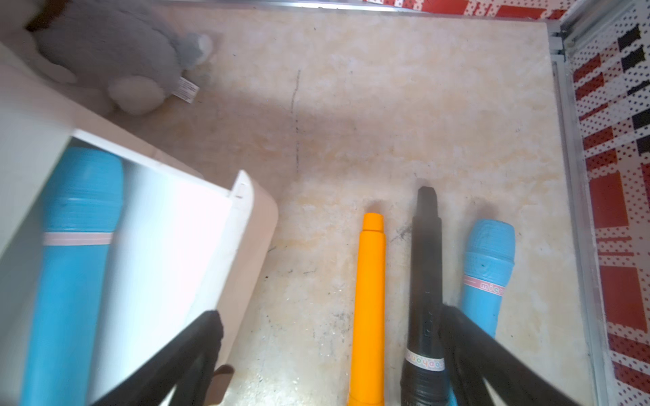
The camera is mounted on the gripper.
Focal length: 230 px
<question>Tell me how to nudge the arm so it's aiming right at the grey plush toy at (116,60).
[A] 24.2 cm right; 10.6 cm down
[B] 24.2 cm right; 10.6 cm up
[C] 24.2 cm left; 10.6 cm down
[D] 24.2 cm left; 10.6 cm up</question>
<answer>D</answer>
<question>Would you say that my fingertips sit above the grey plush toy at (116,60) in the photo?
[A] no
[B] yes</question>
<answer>A</answer>
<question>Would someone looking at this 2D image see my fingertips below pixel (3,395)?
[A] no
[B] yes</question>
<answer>A</answer>
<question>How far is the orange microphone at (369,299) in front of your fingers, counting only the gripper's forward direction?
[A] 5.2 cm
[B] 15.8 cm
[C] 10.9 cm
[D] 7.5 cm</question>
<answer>C</answer>
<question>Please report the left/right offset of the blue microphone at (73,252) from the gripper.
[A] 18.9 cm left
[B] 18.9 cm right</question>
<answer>A</answer>
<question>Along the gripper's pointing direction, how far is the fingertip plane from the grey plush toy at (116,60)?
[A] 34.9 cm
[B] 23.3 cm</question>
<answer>B</answer>
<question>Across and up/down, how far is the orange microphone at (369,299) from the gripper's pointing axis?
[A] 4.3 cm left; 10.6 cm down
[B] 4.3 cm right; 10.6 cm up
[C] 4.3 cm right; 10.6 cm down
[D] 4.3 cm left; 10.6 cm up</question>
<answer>C</answer>
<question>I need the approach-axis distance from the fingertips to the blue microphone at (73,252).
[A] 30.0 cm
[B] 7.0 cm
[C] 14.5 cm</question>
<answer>B</answer>
